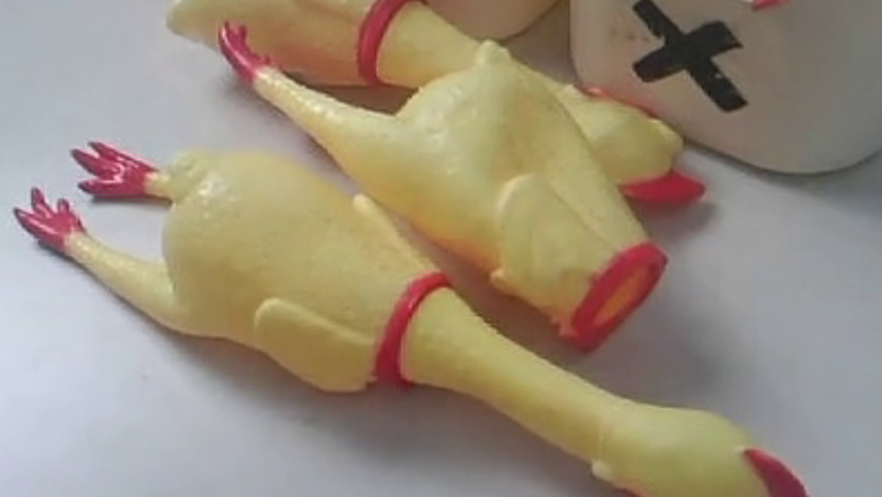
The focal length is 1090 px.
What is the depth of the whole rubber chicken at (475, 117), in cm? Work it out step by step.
Actual span ~ 7.9 cm
Endpoints: (391, 210), (522, 67)
Span in the image = sqrt((522 - 391)**2 + (210 - 67)**2) = 194 px
Depth = focal length * actual span / span in the image = 1090 * 7.9 / 194 = 44.4 cm
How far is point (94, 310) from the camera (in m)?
0.502
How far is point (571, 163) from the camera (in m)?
0.432
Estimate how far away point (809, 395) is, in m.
0.427
